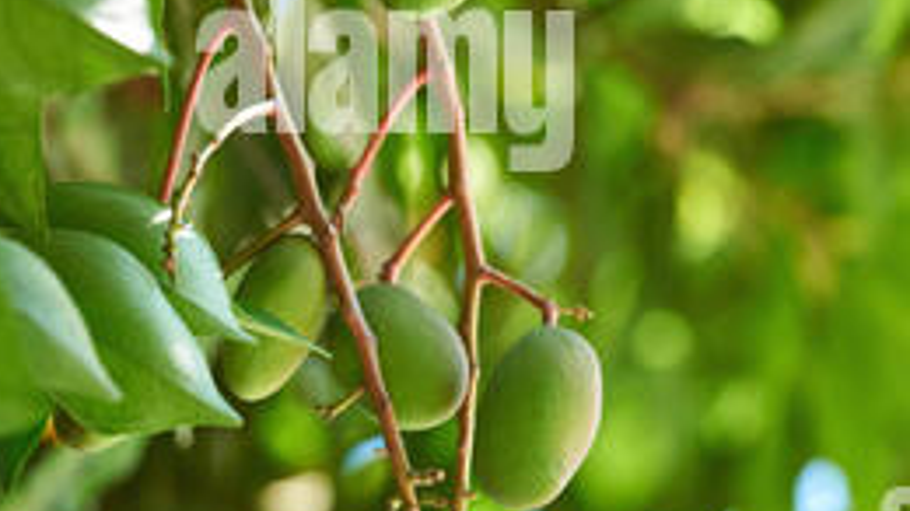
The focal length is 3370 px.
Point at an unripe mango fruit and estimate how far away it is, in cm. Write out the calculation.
Pixel: (537, 418)
Edges: (509, 505), (565, 330)
Span in pixels = √((565 - 509)² + (505 - 330)²) = 184 px
Real span ≈ 6.5 cm
Distance from the camera = focal length × real span / span in pixels = 3370 × 6.5 / 184 = 119.0 cm
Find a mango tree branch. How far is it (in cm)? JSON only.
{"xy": [344, 295], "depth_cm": 116.9}
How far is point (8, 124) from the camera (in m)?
1.063
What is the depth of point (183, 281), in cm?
107.9
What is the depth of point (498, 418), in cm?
119.8
